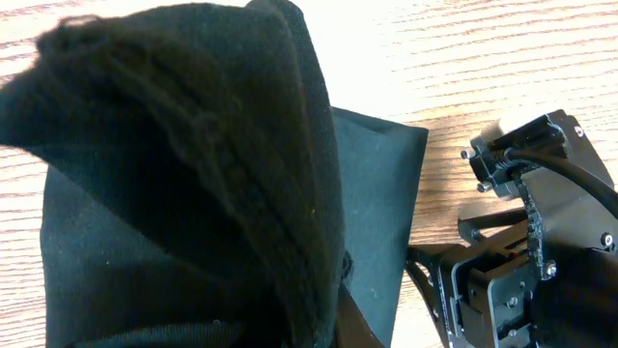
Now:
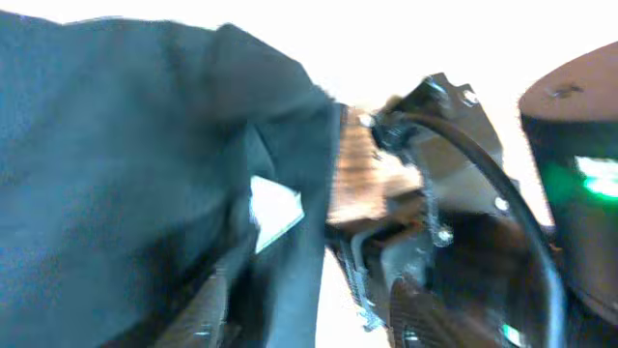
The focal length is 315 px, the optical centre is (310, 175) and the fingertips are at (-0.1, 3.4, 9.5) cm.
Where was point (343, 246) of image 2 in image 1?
[439, 272]
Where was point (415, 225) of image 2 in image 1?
[516, 257]
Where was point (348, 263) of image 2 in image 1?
[443, 290]
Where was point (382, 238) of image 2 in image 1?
[486, 269]
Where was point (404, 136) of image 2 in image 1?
[509, 169]
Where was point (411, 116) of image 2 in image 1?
[524, 153]
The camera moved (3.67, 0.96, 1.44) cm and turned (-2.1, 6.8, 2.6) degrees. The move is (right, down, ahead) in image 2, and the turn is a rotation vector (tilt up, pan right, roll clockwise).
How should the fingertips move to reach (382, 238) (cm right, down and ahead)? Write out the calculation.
Match in image 1: (486, 269)
Lens distortion: small
Corrected for the turn = (486, 269) rotated by (2.1, -6.8, -2.6) degrees = (442, 245)
Parallax in x = 442 - 382 = 60 px
Pixels from centre = 442 - 310 = 132 px
Depth = (focal length × move right - pixels from centre × move ahead) / parallax = (315 × 3.67 - 132 × 1.44) / 60 = (1156.05 - 190.08) / 60 = 965.97 / 60 = 16.1 cm
Right of the camera = (x - centre x) × depth / focal length = (382 - 310) × 16.1 / 315 = 3.7 cm
Down from the camera = (y - centre y) × depth / focal length = (238 - 175) × 16.1 / 315 = 3.2 cm
From the fingertips = (right, down, depth) - fingertips = (3.7, 3.2, 16.1) - (-0.1, 3.4, 9.5) = (3.8, -0.2, 6.6) cm
Between the fingers? no
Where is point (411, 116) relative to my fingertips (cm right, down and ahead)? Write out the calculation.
Match in image 1: (524, 153)
Lens distortion: small
Corrected for the turn = (524, 153) rotated by (2.1, -6.8, -2.6) degrees = (473, 135)
Parallax in x = 473 - 411 = 62 px
Pixels from centre = 473 - 310 = 163 px
Depth = (focal length × move right - pixels from centre × move ahead) / parallax = (315 × 3.67 - 163 × 1.44) / 62 = (1156.05 - 234.72) / 62 = 921.33 / 62 = 14.9 cm
Right of the camera = (x - centre x) × depth / focal length = (411 - 310) × 14.9 / 315 = 4.8 cm
Down from the camera = (y - centre y) × depth / focal length = (116 - 175) × 14.9 / 315 = -2.8 cm
From the fingertips = (right, down, depth) - fingertips = (4.8, -2.8, 14.9) - (-0.1, 3.4, 9.5) = (4.9, -6.2, 5.4) cm
Between the fingers? no
